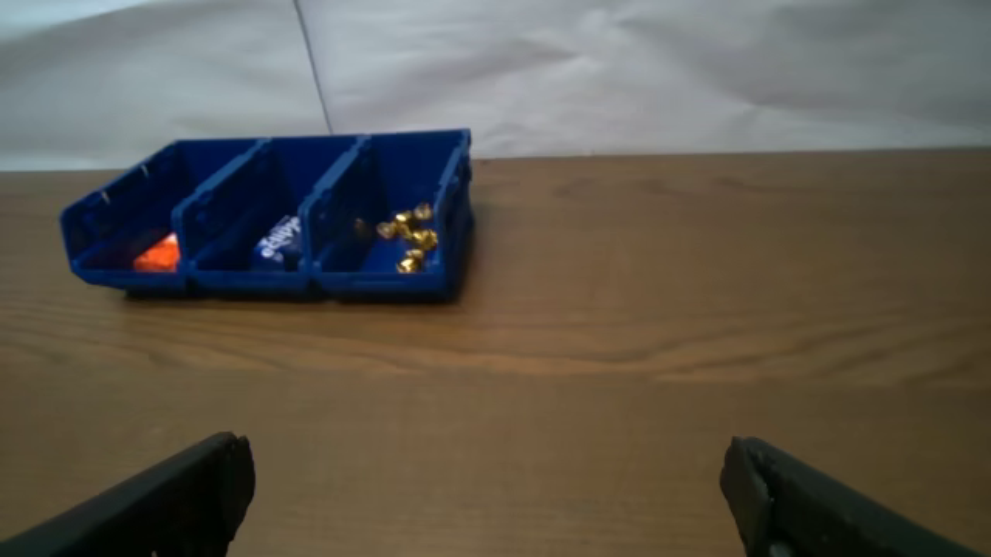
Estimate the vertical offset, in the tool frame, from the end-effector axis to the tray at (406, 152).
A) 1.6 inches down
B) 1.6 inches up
A)

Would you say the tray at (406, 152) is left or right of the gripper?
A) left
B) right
A)

